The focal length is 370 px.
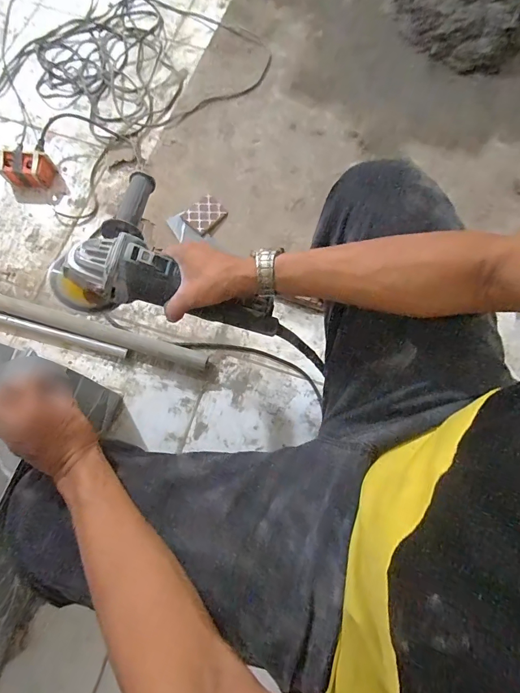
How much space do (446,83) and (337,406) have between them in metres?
0.984

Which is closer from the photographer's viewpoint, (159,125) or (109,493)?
(109,493)

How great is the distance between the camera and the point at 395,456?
38.2 cm

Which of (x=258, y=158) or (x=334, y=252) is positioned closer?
(x=334, y=252)

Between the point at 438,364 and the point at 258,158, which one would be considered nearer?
the point at 438,364

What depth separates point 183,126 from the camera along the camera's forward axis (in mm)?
894

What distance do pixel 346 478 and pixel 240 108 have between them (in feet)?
2.963

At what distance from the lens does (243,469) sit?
0.455 metres

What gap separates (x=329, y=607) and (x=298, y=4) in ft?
4.361

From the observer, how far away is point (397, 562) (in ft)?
0.857

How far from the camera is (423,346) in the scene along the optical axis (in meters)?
0.450

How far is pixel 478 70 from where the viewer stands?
1003mm

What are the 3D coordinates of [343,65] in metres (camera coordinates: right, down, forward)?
(0.211, -0.735, 0.999)

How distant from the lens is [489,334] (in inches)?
17.69

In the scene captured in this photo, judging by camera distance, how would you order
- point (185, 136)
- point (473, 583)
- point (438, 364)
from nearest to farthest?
point (473, 583)
point (438, 364)
point (185, 136)

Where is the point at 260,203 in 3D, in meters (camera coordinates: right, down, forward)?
(-0.003, -0.327, 0.854)

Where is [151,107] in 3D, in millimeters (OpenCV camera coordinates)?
(-282, -611, 932)

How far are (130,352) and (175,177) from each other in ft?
1.379

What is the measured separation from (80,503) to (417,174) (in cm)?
52.0

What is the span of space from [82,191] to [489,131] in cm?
99.7

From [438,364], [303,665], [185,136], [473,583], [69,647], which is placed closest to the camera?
[473,583]

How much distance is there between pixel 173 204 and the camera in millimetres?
852

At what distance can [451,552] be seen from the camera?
260 mm
